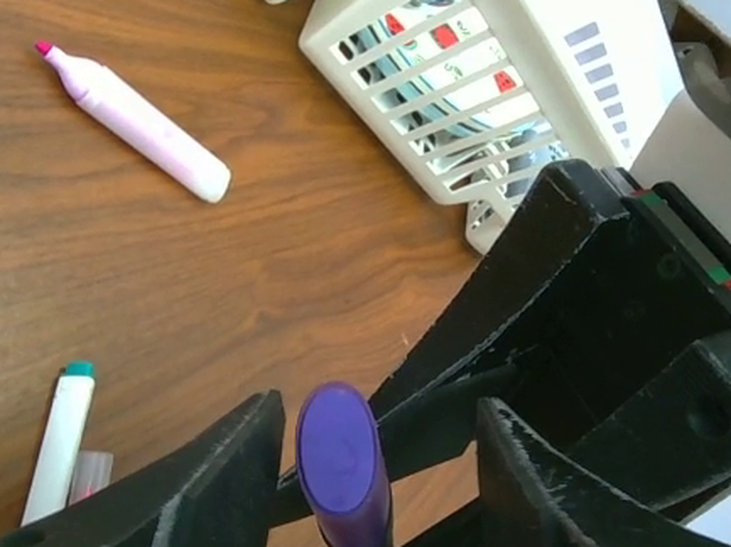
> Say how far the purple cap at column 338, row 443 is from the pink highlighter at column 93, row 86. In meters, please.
~0.242 meters
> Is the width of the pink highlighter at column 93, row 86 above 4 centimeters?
no
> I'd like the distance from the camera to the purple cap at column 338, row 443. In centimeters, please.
~12.5 centimeters
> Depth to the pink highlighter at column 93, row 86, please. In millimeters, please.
~289 millimeters
